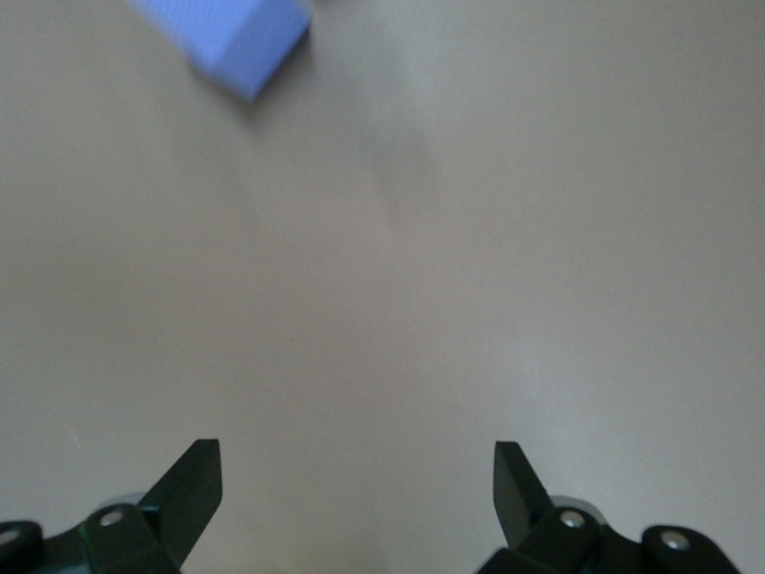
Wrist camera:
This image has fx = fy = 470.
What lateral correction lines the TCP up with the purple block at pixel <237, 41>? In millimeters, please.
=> Left by 69 millimetres
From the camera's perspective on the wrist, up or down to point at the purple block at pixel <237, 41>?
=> Up
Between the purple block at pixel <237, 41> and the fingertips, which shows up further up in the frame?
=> The purple block at pixel <237, 41>
